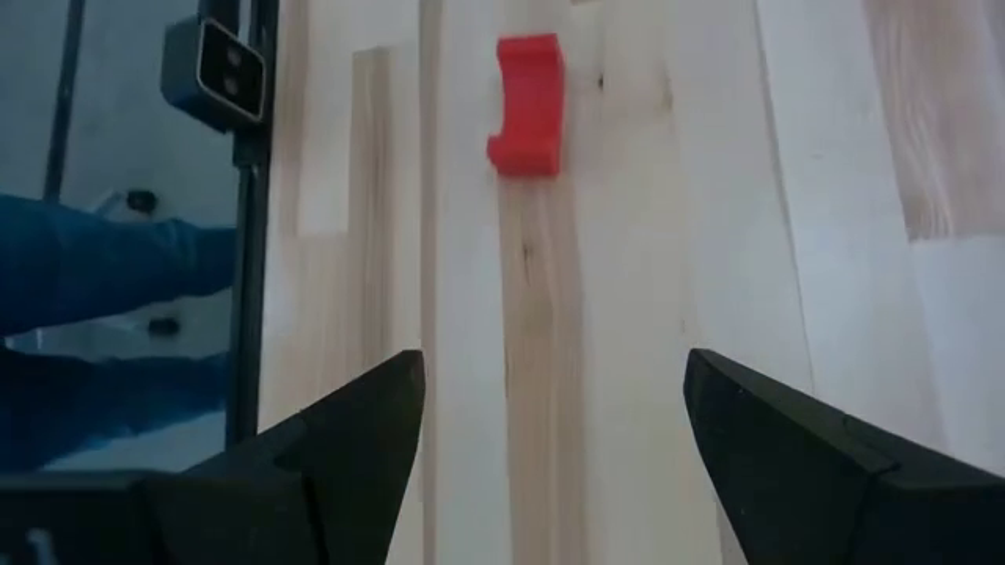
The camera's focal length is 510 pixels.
Find the distance between the block at pixel (526, 102) and the camera.
(A) 506 millimetres
(B) 2055 millimetres
(C) 251 millimetres
(D) 1020 millimetres
Answer:
C
Let's figure out how wide the block at pixel (526, 102) is.
(A) 30 millimetres
(B) 14 millimetres
Answer:
A
Let me know the length of the block at pixel (526, 102).
(A) 128 millimetres
(B) 67 millimetres
(C) 244 millimetres
(D) 465 millimetres
Answer:
B
